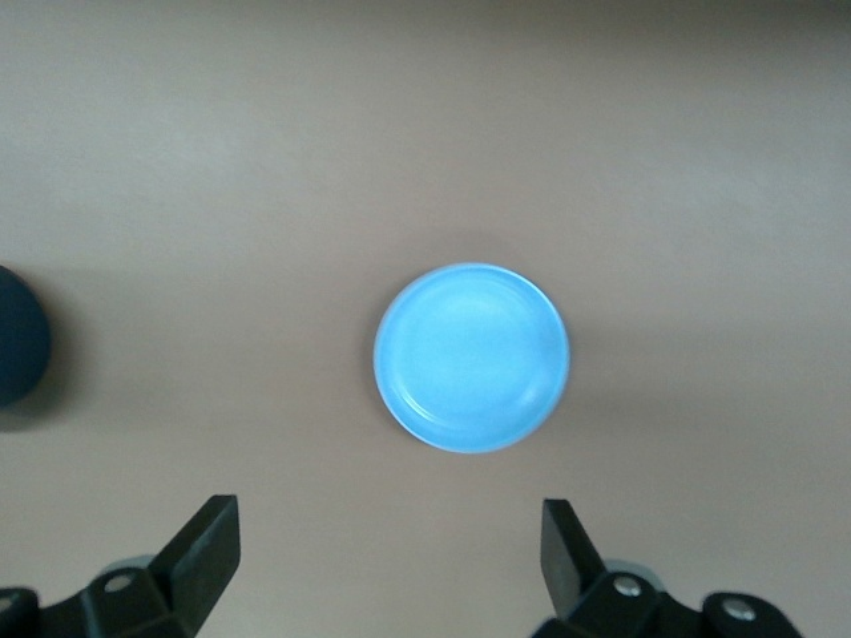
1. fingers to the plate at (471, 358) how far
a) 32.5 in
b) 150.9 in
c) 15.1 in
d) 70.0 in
c
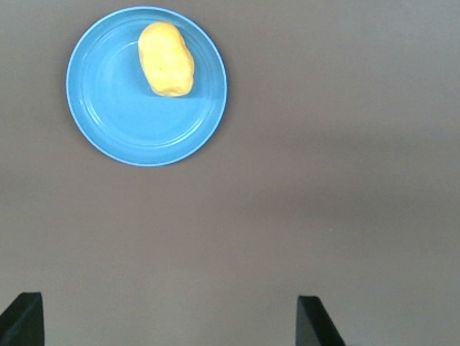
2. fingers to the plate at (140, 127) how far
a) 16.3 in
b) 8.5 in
a
